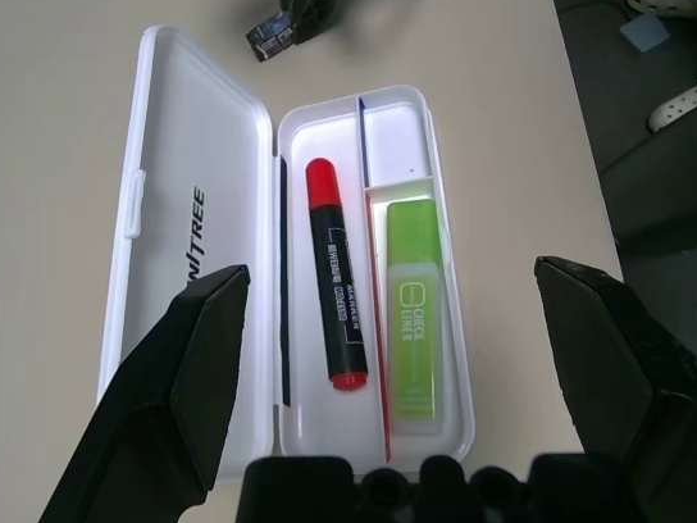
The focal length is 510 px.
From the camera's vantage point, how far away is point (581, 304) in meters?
0.097

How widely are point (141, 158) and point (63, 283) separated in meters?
0.141

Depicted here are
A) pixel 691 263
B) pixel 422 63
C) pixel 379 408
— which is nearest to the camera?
pixel 379 408

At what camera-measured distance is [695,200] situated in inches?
14.67

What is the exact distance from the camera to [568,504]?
0.197 ft

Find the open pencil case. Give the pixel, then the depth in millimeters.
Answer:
[201, 117], 242 millimeters

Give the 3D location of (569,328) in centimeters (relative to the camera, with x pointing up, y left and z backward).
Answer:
(-1.4, -4.5, -10.2)

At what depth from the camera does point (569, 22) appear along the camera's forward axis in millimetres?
1109

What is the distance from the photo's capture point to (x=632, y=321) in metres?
0.086

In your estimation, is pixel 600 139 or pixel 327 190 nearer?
pixel 327 190

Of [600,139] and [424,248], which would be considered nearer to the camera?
[424,248]

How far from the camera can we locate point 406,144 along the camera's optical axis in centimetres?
27.8

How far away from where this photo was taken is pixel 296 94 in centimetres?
31.2

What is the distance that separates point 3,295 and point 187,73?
0.601 feet

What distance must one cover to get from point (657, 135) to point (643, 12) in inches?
35.22

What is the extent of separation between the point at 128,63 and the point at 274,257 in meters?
0.201

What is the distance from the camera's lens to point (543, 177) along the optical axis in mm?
252

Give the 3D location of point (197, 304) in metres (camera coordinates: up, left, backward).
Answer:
(-0.008, 0.029, -0.098)
